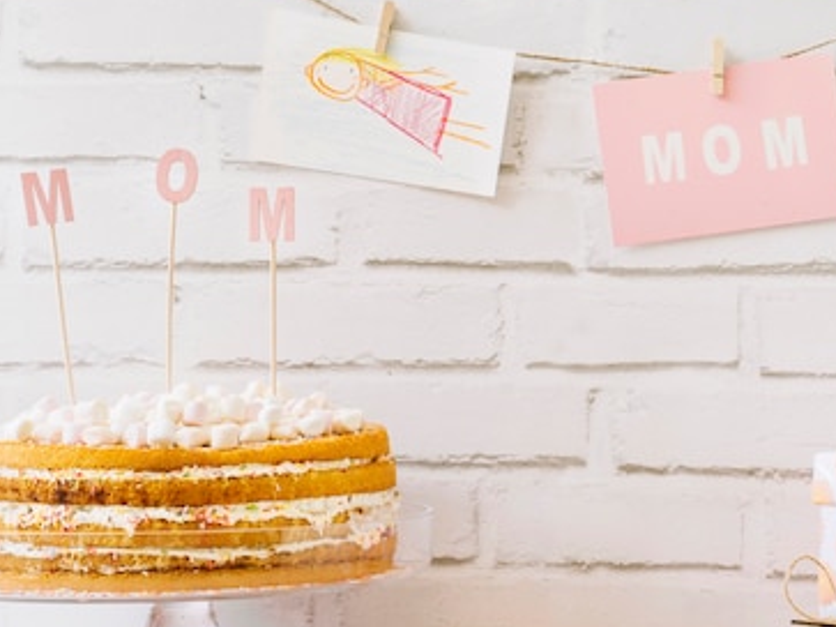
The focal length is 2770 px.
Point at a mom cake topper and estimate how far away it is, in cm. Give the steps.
Pixel: (176, 194)
Edge pixels: (28, 227), (295, 238)
Size in pixels = √((295 − 28)² + (238 − 227)²) = 267 px
True size ≈ 15.3 cm
Distance from the camera = focal length × true size ÷ size in pixels = 2770 × 15.3 ÷ 267 = 158.7 cm
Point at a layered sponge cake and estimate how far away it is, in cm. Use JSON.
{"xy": [173, 494], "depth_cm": 142.1}
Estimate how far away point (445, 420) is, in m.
1.66
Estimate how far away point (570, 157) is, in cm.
166.1
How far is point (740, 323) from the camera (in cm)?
165.6
